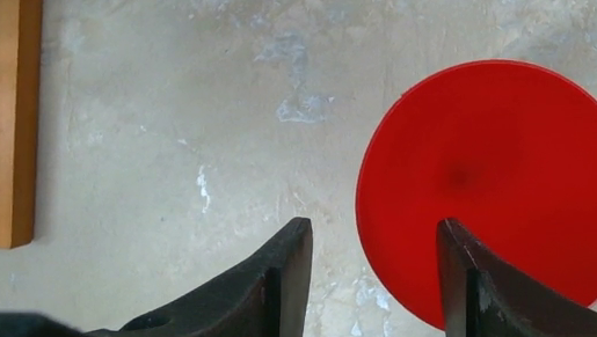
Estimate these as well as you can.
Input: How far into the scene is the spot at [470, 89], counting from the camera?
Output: 0.154 m
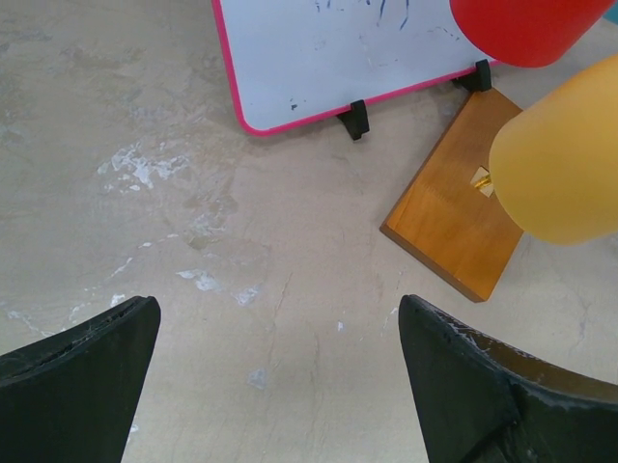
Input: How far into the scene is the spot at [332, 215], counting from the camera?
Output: 0.396 m
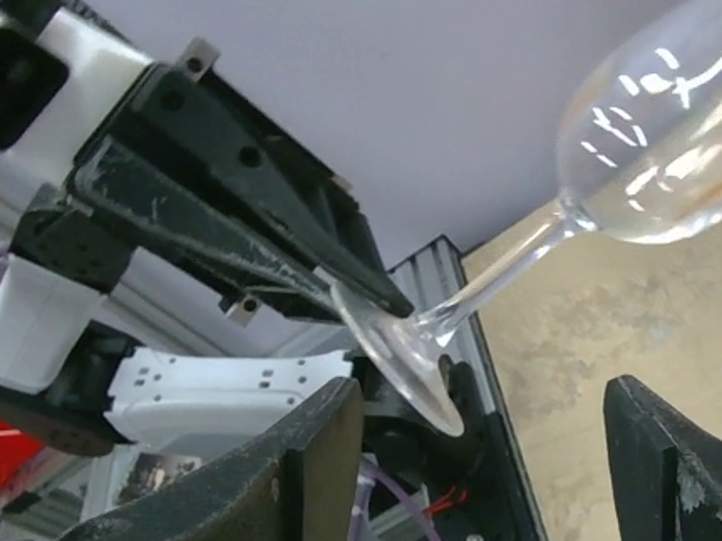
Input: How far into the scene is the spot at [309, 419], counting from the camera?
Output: 0.118 m
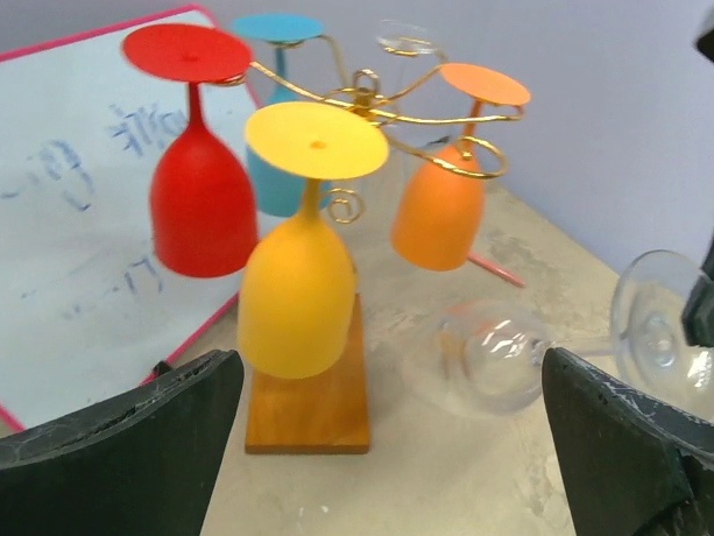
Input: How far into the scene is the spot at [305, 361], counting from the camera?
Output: 0.346 m
